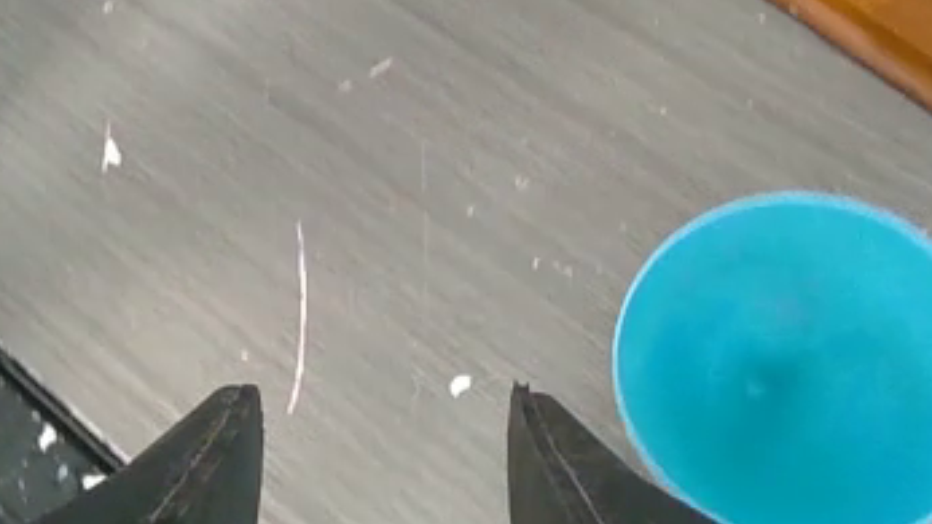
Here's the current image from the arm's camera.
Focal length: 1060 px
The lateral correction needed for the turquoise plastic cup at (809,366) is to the right.
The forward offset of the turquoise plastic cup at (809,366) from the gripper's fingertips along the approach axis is 10.9 cm.
